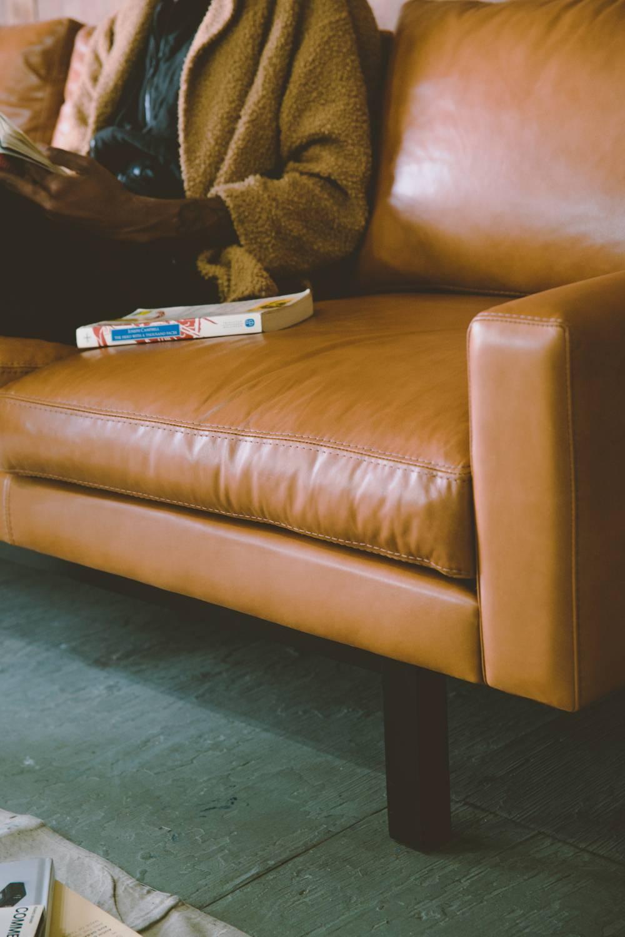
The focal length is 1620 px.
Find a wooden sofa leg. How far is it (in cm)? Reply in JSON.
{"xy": [416, 755], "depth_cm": 157.3}
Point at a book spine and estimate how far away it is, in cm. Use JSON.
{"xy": [167, 331], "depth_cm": 190.5}
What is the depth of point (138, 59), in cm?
233.2
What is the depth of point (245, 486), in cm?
163.8
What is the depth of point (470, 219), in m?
1.983
